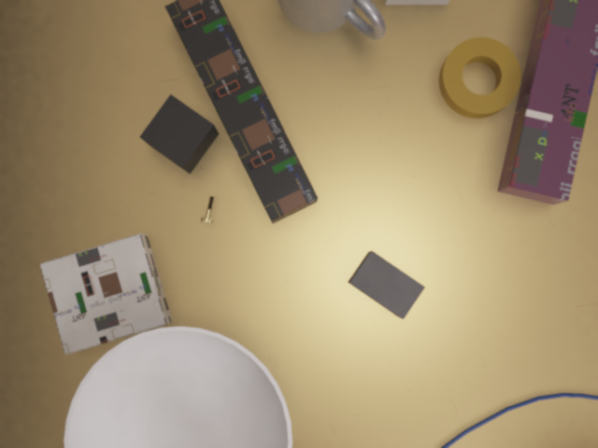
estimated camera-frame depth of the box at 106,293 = 0.61 meters
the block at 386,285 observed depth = 0.61 meters
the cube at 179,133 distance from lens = 0.61 meters
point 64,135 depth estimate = 0.65 meters
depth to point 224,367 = 0.62 meters
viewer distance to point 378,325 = 0.64 meters
